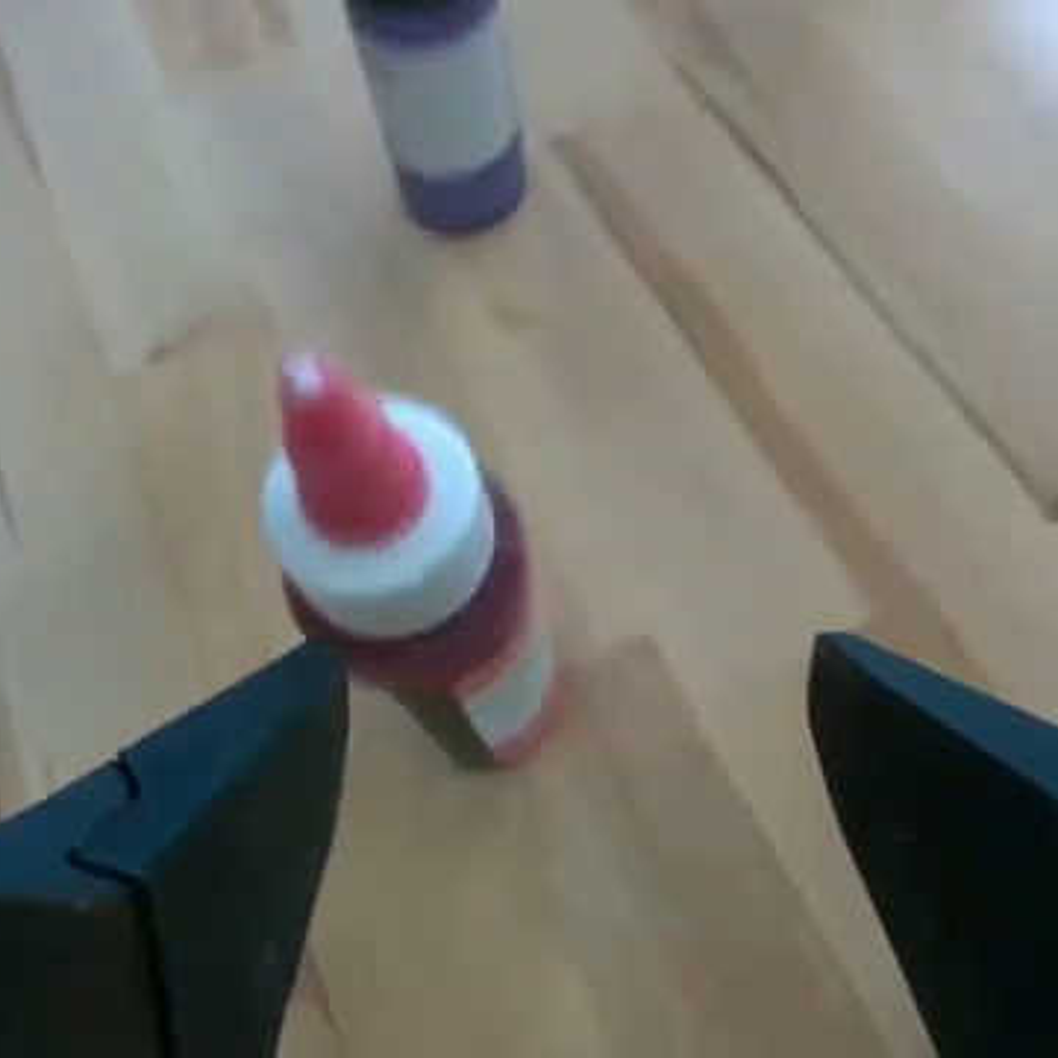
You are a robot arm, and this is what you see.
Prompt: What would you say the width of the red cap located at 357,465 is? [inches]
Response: Best guess: 0.5 in.

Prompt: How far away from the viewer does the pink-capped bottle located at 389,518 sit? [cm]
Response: The camera is 10.9 cm from the pink-capped bottle located at 389,518.

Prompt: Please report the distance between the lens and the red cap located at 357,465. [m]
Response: Its depth is about 0.101 m.

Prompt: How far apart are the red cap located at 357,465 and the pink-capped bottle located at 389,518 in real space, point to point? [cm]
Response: Around 0.9 cm.

